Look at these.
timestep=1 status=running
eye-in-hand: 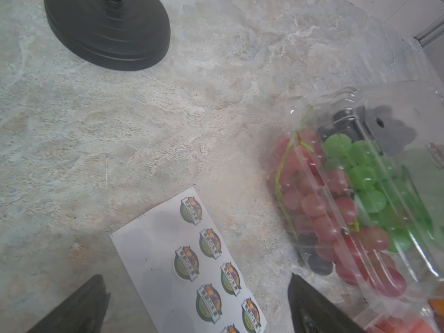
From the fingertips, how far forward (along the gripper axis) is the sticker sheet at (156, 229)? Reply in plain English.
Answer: Only counting the approach direction, the sticker sheet at (156, 229) is forward of the fingertip plane by 45 mm.
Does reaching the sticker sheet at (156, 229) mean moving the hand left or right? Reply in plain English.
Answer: The side of the gripper that the sticker sheet at (156, 229) is on is the left.
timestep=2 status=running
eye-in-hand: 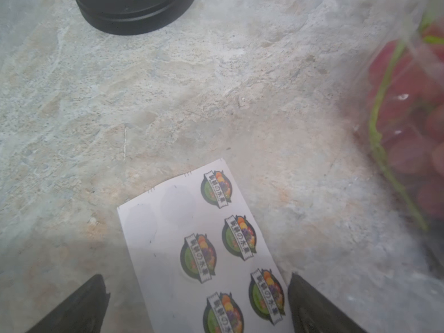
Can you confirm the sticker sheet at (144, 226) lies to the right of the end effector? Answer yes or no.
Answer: No.
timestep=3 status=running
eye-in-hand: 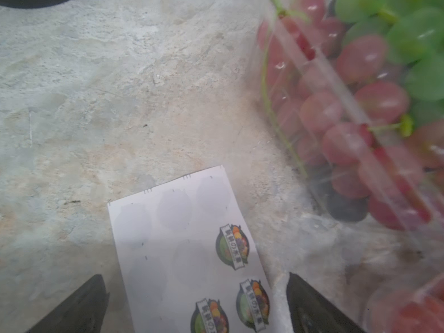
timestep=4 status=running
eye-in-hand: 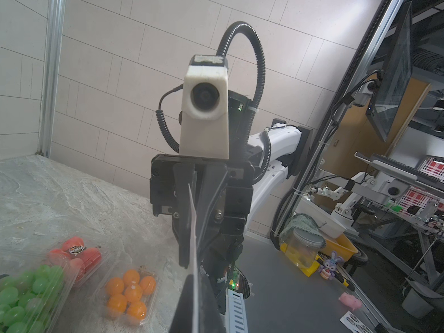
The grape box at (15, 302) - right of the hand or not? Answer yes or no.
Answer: No.
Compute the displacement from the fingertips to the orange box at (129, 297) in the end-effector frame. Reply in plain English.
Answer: The arm brings its fingertips to the orange box at (129, 297) by translating the gripper 116 mm left, 242 mm down and 140 mm forward.
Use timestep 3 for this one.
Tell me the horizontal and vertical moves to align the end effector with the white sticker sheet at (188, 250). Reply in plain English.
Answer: The in-plane displacement between the gripper axis and the white sticker sheet at (188, 250) amounts to 5 mm left and 4 mm up.
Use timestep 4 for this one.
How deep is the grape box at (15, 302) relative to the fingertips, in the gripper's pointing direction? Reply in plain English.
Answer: The forward distance from the fingertips along the tool axis to the grape box at (15, 302) is 75 mm.
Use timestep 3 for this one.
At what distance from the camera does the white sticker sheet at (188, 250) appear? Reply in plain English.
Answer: The distance between the camera and the white sticker sheet at (188, 250) comes out to 105 mm.
